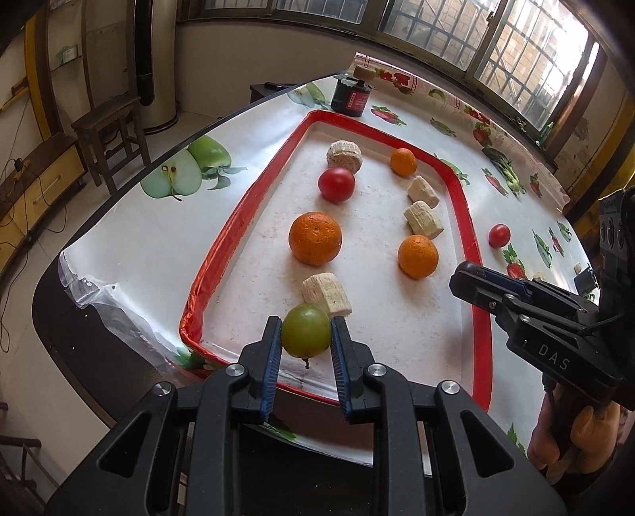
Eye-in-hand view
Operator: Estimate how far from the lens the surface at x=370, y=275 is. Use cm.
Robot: Roughly 18.3 cm from the viewpoint.
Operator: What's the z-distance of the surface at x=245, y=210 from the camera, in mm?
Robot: Close to 161 mm.
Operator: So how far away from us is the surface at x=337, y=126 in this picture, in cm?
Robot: The depth is 28.2 cm.
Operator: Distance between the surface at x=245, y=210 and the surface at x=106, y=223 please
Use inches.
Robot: About 4.4 in, straight-line.
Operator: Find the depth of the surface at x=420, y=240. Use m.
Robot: Depth: 0.176 m.
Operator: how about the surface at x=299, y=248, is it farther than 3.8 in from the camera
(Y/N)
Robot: Y
